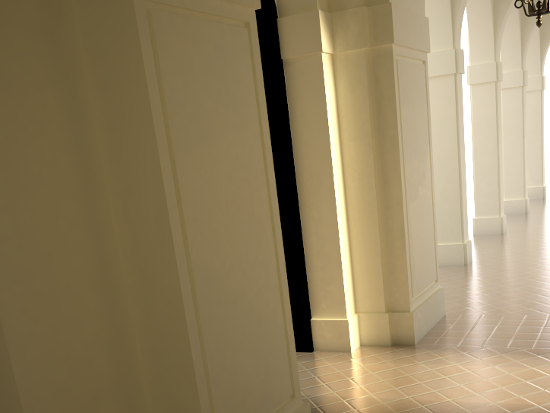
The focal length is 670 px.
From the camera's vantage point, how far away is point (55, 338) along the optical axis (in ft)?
12.9

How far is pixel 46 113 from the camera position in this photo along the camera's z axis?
408 cm

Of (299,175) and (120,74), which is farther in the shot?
(299,175)

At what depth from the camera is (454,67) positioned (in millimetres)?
12807

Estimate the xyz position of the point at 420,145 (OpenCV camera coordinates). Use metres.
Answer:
(1.89, -0.77, 8.88)

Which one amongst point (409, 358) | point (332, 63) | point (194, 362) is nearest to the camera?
point (194, 362)

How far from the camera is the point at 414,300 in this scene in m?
8.48

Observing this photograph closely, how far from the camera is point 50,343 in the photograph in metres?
3.88

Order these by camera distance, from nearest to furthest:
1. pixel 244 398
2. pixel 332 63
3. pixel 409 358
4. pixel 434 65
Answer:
pixel 244 398, pixel 409 358, pixel 332 63, pixel 434 65

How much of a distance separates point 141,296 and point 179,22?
5.69ft

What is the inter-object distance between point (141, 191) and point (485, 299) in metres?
7.30

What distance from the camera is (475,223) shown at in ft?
54.7

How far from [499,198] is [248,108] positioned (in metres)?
12.6

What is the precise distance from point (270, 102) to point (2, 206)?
4941 millimetres

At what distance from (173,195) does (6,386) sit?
4.93 feet

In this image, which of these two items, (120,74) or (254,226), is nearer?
(120,74)

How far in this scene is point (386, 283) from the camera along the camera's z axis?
840 centimetres

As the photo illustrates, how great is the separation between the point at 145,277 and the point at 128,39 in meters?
1.42

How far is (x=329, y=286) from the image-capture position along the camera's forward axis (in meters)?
8.34

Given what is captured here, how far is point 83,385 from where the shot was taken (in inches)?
160

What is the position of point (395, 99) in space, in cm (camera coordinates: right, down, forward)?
(141, -122, 809)

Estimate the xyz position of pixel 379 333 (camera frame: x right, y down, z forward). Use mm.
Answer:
(1339, 1606, 8376)

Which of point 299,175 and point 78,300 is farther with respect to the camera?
point 299,175
